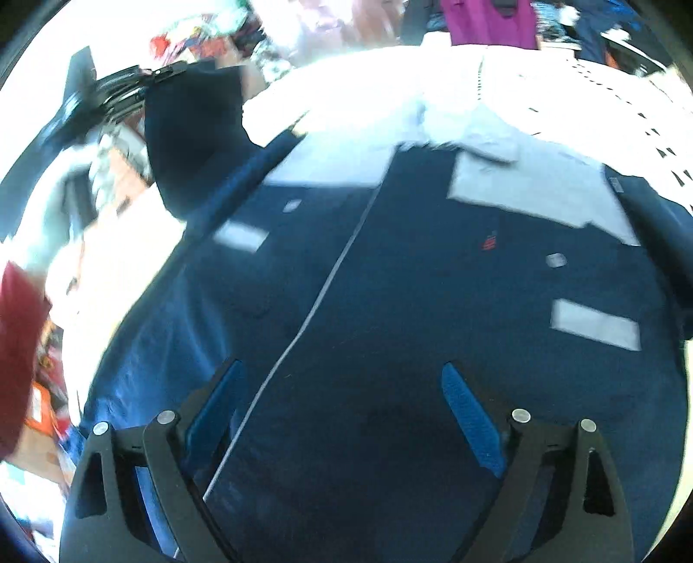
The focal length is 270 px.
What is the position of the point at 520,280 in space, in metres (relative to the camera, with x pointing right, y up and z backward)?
(0.120, 0.005, -0.153)

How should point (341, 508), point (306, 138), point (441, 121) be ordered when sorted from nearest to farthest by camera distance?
point (341, 508) < point (441, 121) < point (306, 138)

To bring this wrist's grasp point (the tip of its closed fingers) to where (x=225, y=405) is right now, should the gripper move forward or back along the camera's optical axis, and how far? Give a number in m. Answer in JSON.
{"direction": "back", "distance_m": 0.045}

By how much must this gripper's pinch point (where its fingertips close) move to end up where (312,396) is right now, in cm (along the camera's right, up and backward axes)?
(-2.1, -3.1, -2.7)

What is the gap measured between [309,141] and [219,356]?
1.070 feet

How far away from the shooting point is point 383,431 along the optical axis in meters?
0.13

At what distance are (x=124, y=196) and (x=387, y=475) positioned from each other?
4.552 ft

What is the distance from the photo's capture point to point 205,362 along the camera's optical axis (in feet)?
0.62

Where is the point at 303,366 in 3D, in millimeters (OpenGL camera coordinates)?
(-27, -51, -170)

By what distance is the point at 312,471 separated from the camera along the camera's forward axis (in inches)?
5.02

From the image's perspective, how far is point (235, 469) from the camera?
138mm

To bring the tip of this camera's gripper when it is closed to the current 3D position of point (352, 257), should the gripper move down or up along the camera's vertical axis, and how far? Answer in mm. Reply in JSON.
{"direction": "up", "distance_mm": 61}

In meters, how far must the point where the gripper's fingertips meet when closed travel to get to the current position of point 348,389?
0.04

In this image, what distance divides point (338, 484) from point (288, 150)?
402mm

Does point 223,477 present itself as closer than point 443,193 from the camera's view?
Yes

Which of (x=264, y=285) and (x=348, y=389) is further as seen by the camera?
(x=264, y=285)

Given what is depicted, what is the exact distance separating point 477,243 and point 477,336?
2.87 inches

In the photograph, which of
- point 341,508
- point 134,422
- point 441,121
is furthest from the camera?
point 441,121

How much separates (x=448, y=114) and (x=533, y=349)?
0.32 m

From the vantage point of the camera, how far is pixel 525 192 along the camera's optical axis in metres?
0.19

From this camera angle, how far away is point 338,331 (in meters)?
0.18

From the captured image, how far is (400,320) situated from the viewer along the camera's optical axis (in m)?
0.17

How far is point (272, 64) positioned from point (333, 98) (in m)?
1.53

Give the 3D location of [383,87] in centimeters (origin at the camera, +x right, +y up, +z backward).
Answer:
(8.2, 41.3, -42.9)

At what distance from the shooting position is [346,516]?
0.352 feet

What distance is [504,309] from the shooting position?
0.15 meters

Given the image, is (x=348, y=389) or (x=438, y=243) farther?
(x=438, y=243)
